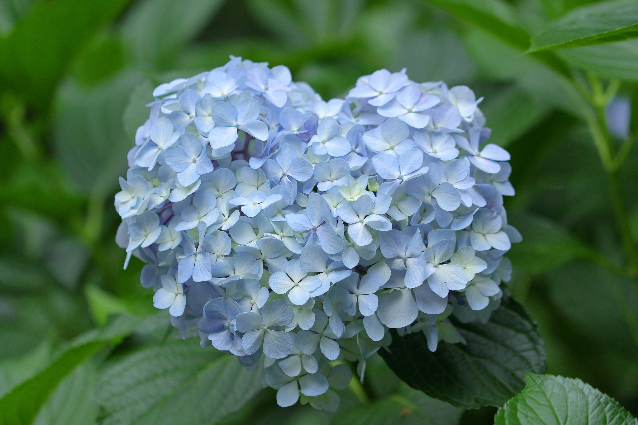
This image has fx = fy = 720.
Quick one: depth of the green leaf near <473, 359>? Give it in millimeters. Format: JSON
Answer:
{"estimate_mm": 289}
